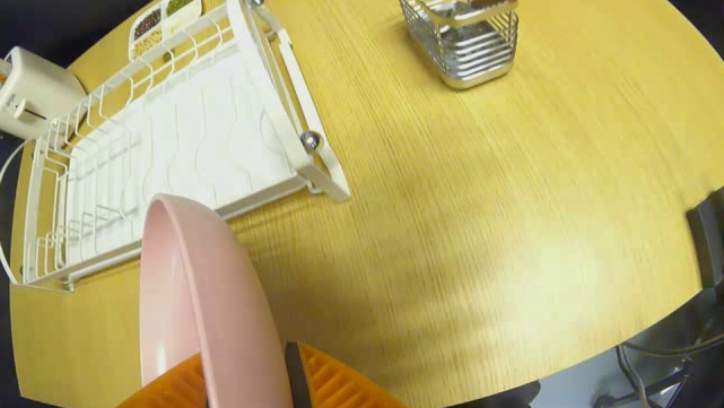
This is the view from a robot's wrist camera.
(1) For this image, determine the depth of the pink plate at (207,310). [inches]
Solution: That's 3.6 inches.
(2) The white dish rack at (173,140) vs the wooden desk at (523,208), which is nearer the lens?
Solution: That would be the wooden desk.
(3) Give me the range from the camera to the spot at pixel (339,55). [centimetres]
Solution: Looks like 36.3 centimetres.
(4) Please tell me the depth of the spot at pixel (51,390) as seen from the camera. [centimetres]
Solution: About 33.0 centimetres from the camera.
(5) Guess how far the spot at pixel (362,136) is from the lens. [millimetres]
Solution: About 320 millimetres.
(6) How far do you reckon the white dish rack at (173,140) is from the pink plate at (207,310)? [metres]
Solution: That's roughly 0.354 metres.
